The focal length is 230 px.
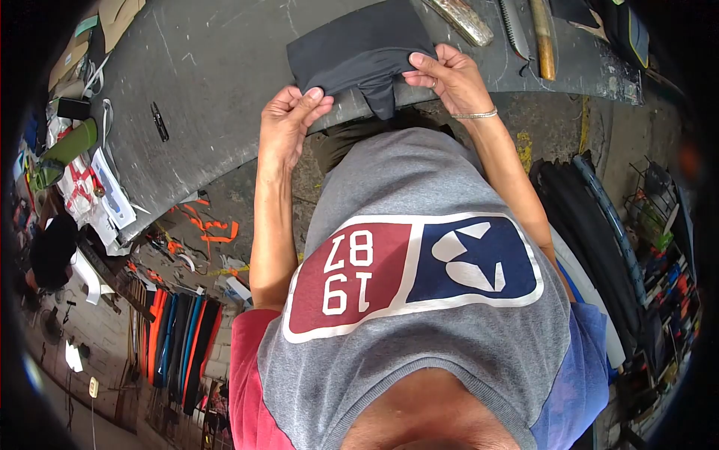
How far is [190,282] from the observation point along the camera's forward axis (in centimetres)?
239.4

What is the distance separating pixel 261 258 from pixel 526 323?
34.6 centimetres

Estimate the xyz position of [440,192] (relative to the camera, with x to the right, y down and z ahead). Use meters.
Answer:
(0.080, -0.045, 0.227)

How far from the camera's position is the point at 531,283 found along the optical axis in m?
0.157

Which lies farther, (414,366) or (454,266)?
(454,266)

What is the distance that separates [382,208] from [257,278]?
243 mm

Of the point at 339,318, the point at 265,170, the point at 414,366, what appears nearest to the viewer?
the point at 414,366

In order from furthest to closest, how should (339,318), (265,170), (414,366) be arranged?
(265,170)
(339,318)
(414,366)

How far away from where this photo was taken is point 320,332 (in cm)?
16.5

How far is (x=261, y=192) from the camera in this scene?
298 millimetres

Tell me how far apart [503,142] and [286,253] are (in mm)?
360

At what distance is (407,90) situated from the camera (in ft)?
0.996

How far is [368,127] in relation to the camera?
56.9cm

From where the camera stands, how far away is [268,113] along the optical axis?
262mm

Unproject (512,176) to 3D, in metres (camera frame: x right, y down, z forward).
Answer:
(0.214, -0.085, 0.274)

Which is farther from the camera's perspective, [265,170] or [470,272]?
[265,170]

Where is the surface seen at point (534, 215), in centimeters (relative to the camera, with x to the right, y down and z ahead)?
(25.4, -2.9, 27.2)

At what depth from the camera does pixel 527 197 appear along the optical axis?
271 millimetres

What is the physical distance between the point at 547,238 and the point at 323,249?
33.3cm

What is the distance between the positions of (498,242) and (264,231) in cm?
30.3

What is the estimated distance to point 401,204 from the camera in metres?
0.222

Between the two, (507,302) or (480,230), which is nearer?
(507,302)

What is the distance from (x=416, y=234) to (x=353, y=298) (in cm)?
9.0
